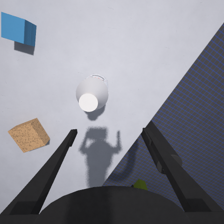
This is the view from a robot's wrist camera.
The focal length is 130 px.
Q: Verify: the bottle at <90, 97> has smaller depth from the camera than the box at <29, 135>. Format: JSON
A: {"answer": true}
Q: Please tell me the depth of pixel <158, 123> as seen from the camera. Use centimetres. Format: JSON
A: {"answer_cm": 128.4}
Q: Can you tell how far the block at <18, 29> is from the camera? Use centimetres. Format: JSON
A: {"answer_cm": 27.1}
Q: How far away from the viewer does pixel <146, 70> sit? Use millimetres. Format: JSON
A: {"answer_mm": 358}
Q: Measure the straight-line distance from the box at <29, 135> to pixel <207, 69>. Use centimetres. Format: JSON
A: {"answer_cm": 136.3}
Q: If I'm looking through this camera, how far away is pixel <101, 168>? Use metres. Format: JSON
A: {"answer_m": 0.475}
